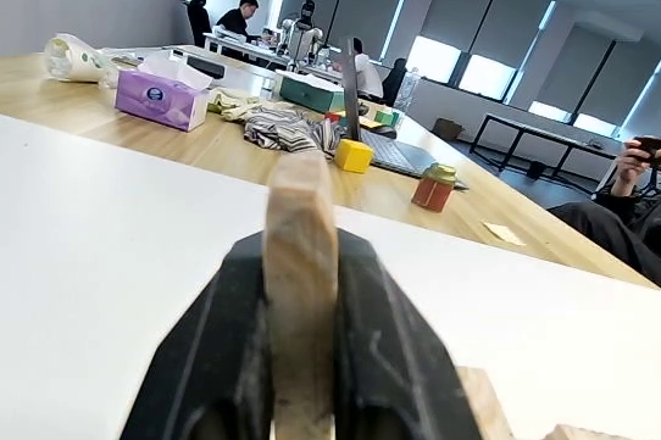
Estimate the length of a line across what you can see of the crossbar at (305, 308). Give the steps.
Actual size ≈ 1.2 cm
Edges: (267, 308), (334, 308)
Size in pixels = 334 - 267 = 67 px
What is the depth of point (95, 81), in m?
0.663
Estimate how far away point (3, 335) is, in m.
0.183
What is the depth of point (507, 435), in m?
0.184
